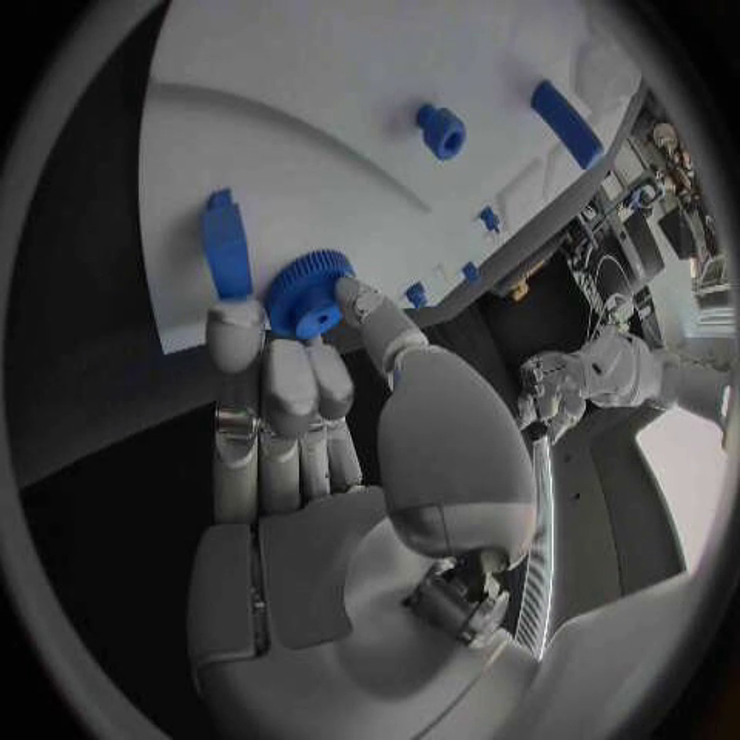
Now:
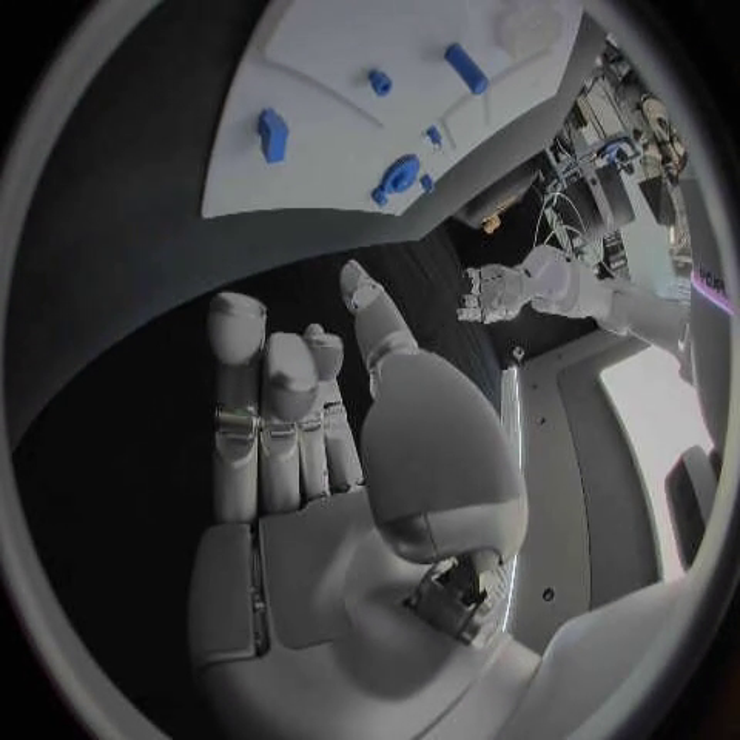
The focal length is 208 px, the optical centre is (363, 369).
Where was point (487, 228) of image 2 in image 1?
[516, 296]
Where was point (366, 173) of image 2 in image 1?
[401, 272]
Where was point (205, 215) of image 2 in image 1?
[167, 350]
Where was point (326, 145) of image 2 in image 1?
[341, 243]
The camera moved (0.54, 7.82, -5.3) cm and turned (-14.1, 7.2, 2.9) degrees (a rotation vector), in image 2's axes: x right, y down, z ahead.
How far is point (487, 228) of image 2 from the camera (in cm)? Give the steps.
Same point in image 1: (516, 296)
Lens distortion: too large to triangulate
Depth by eye: about 172.0 cm
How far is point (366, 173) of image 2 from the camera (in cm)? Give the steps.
Same point in image 1: (401, 272)
Lens distortion: too large to triangulate
Depth by eye: about 21.0 cm
